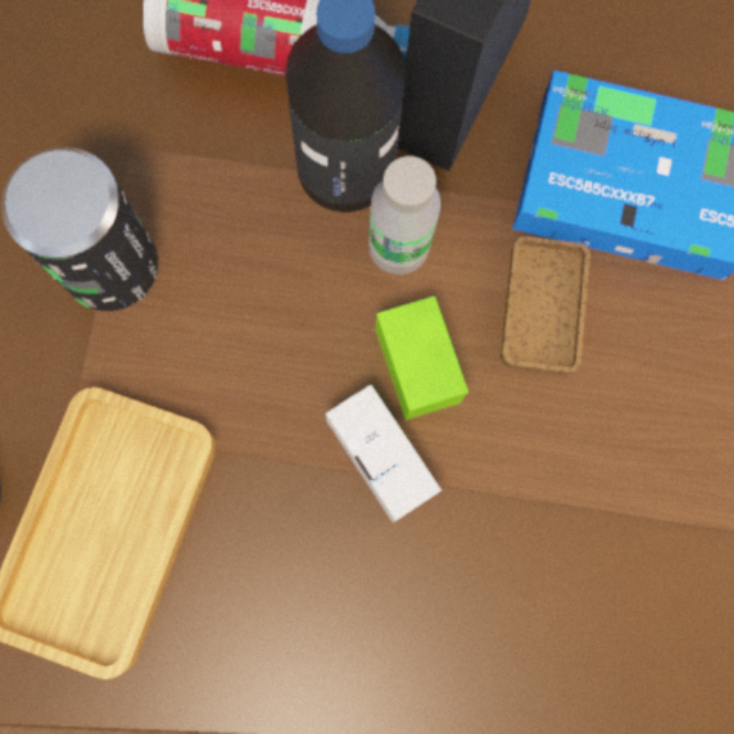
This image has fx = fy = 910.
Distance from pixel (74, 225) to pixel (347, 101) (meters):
0.166 m
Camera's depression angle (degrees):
78°
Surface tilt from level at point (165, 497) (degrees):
0°
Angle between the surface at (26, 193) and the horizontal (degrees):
0°
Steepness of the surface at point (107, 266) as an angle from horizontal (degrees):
90°
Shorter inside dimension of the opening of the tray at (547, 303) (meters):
0.045 m
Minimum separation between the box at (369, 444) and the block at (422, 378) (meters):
0.010 m
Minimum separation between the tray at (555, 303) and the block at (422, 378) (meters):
0.035 m
